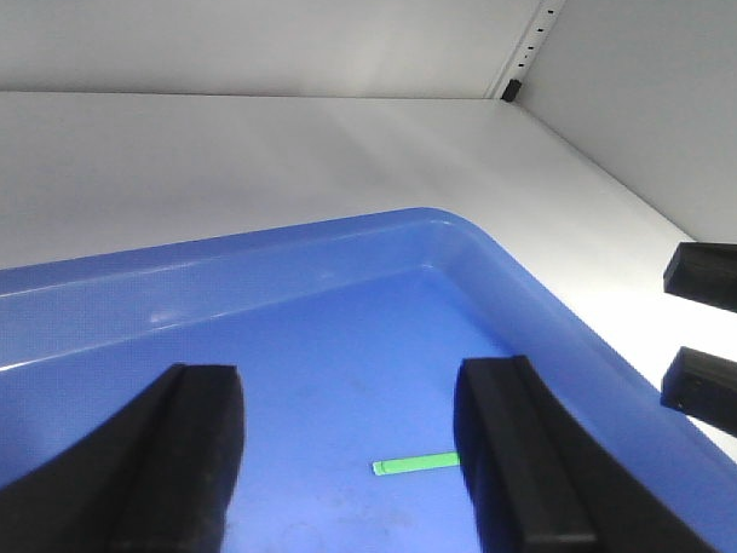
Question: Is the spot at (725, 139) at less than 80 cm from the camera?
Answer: yes

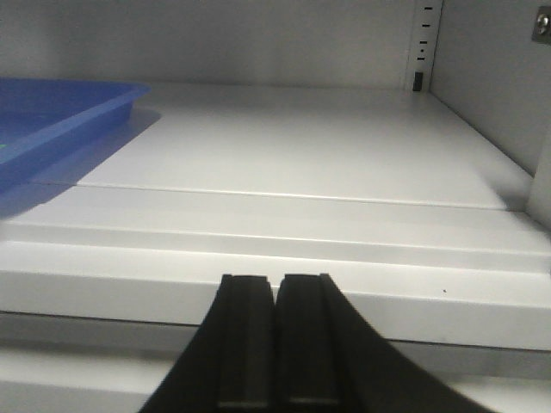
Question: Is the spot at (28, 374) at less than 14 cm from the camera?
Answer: no

